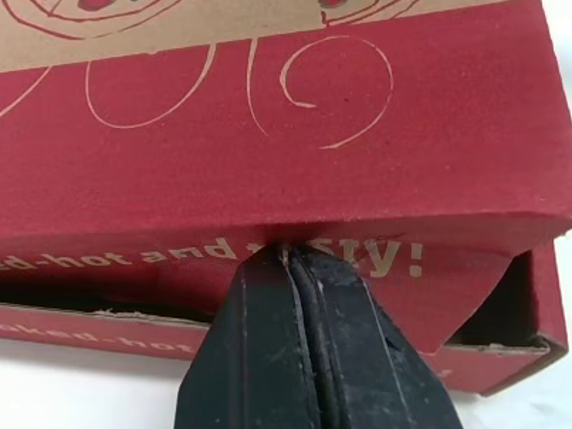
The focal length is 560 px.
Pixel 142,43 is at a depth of 12.4 cm.
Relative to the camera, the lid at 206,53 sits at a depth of 11.7 cm.
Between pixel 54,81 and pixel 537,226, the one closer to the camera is pixel 537,226.
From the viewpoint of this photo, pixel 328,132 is 9.7 cm away.
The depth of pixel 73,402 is 15.7 cm.
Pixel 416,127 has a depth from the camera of 9.4 cm.
